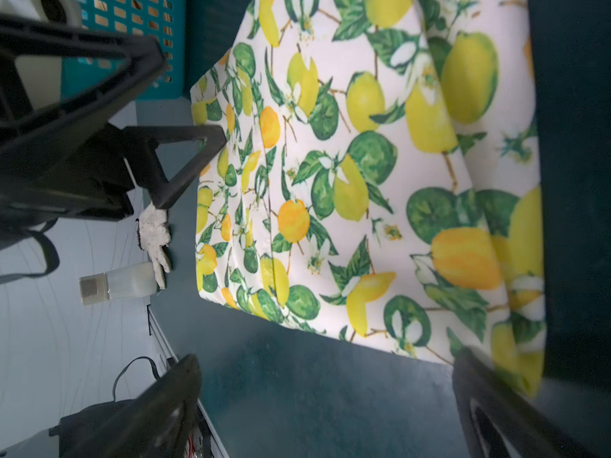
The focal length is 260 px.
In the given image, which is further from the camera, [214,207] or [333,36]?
[214,207]

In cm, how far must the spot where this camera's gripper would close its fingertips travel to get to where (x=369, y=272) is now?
3.9

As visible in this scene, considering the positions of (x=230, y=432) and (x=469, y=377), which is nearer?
(x=469, y=377)

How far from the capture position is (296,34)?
4.95 inches

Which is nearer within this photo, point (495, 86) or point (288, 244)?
point (495, 86)

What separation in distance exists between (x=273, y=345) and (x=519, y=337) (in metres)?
0.170

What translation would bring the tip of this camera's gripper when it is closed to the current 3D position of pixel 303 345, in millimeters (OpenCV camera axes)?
(-7, 26, 81)

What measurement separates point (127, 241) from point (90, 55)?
1.977 ft

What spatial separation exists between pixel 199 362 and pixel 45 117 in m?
0.336

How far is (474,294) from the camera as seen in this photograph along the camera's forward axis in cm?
7.9

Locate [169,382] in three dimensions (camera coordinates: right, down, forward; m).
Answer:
(-0.040, 0.043, 0.082)

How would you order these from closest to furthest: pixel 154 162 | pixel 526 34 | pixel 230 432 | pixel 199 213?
pixel 526 34 → pixel 154 162 → pixel 199 213 → pixel 230 432

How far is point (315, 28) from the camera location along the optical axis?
11.5 cm

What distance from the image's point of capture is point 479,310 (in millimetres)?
78

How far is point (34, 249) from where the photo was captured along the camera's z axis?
55.0 cm

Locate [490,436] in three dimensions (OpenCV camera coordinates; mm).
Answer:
(57, 60, 76)

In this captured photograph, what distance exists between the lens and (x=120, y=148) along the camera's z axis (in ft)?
0.713

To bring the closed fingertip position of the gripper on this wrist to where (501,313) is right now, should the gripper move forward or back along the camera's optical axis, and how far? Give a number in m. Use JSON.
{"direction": "back", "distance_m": 0.021}

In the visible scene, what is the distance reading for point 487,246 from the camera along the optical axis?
0.075 meters

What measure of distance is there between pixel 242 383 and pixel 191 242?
0.587ft

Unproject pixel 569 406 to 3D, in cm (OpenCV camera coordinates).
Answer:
(7.9, 5.0, 7.2)

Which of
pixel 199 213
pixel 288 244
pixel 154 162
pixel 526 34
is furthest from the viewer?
pixel 199 213

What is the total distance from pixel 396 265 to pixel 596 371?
0.061 m

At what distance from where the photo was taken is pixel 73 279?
59.2 cm

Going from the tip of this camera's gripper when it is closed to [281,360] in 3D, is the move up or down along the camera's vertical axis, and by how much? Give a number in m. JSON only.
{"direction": "down", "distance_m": 0.046}

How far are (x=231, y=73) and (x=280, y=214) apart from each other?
0.113 metres

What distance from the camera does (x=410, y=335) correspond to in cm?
9.7
